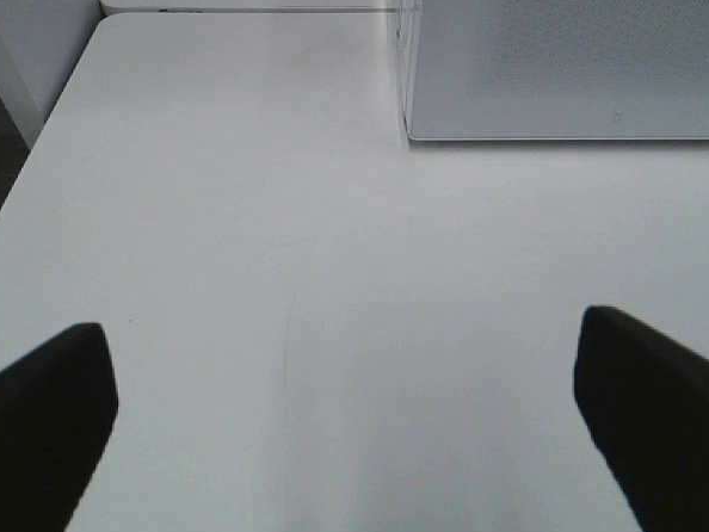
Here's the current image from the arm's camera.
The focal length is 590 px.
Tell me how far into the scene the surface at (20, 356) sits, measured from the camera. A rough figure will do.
0.41 m.

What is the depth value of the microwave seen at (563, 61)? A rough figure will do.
0.46 m.

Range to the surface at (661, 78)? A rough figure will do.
0.47 m.

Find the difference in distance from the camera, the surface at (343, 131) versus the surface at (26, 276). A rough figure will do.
0.10 m.

